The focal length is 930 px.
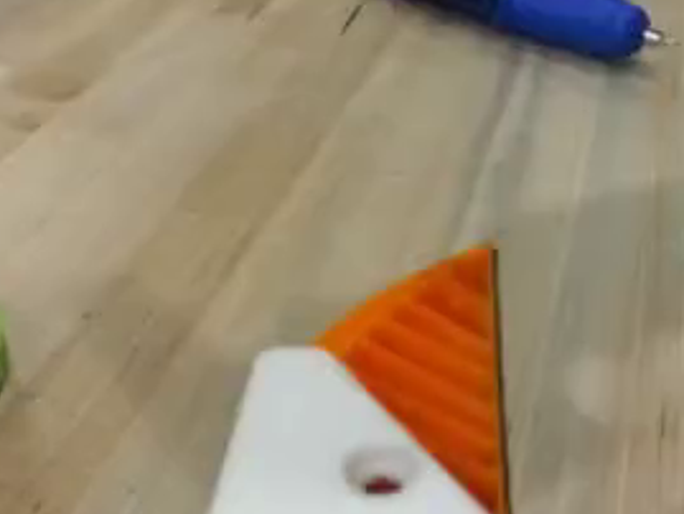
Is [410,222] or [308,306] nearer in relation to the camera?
[308,306]

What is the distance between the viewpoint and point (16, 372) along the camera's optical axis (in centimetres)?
38.2

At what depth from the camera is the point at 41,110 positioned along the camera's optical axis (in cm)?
53.1

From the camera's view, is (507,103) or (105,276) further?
(507,103)

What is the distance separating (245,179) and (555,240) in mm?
163

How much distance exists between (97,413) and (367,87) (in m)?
0.284

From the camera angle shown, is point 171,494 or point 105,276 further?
point 105,276

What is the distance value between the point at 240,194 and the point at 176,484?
0.178m

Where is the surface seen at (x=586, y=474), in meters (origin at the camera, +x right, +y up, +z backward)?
(0.094, -0.085, -0.350)

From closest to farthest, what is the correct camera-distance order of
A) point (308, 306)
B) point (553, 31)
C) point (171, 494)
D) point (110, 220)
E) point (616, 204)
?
point (171, 494)
point (308, 306)
point (110, 220)
point (616, 204)
point (553, 31)

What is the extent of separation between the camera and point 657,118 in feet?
1.877

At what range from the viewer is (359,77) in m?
0.585

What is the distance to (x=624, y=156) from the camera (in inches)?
20.99

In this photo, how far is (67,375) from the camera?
0.381 metres

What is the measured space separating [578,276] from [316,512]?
34.3 cm

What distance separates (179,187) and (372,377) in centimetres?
34.4

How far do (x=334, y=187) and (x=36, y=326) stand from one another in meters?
0.162

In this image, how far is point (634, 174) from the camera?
519mm

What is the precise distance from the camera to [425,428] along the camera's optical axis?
0.477 feet

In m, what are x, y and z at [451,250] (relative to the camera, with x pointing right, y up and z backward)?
(0.054, 0.003, -0.454)

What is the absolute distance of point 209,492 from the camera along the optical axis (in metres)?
0.340

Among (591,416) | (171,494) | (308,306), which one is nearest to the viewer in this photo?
(171,494)

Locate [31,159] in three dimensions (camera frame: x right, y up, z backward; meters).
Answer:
(-0.151, 0.049, -0.494)
